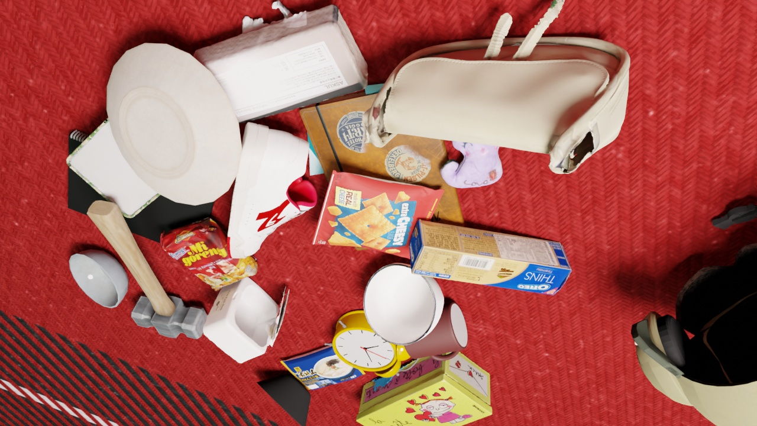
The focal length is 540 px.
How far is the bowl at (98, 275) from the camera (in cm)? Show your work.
Opposite edges: (72, 255), (120, 303)
True size ≈ 11.1 cm
Apparent size = sqrt((120 - 72)^2 + (303 - 255)^2) = 68 px
Depth = focal length * true size / apparent size = 540 * 11.1 / 68 = 88.1 cm
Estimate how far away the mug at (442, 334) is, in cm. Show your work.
Opposite edges: (459, 306), (412, 358)
True size ≈ 10.9 cm
Apparent size = sqrt((459 - 412)^2 + (358 - 306)^2) = 70 px
Depth = focal length * true size / apparent size = 540 * 10.9 / 70 = 84.1 cm
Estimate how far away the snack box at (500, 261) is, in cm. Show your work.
Opposite edges: (409, 245), (571, 272)
True size ≈ 21.8 cm
Apparent size = sqrt((571 - 409)^2 + (272 - 245)^2) = 164 px
Depth = focal length * true size / apparent size = 540 * 21.8 / 164 = 71.8 cm
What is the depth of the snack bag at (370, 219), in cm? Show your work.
Opposite edges: (323, 201), (430, 219)
True size ≈ 14.2 cm
Apparent size = sqrt((430 - 323)^2 + (219 - 201)^2) = 109 px
Depth = focal length * true size / apparent size = 540 * 14.2 / 109 = 70.3 cm
